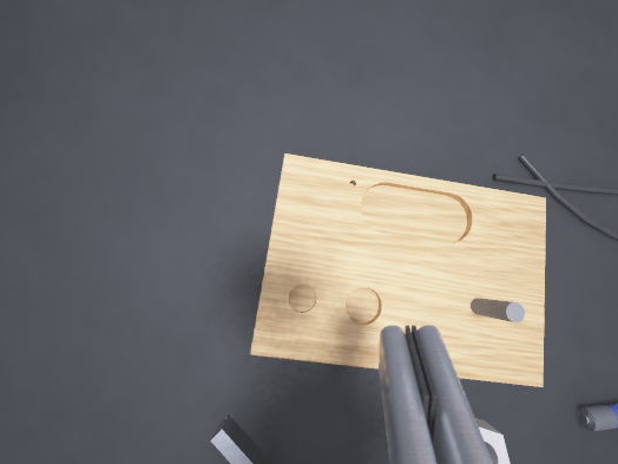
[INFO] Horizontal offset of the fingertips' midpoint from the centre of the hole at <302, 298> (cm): 3.8
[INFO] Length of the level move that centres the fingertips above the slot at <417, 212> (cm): 8.1
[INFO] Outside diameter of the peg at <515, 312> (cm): 1.1
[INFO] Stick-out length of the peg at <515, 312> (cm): 3.9
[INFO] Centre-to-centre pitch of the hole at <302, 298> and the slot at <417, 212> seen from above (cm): 9.7
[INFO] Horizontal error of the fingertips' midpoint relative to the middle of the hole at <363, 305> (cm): 0.8
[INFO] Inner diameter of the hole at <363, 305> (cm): 2.4
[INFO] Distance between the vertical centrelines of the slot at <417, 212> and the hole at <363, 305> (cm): 7.3
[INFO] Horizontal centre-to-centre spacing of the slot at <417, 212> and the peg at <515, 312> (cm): 7.5
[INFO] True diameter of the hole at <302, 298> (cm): 1.8
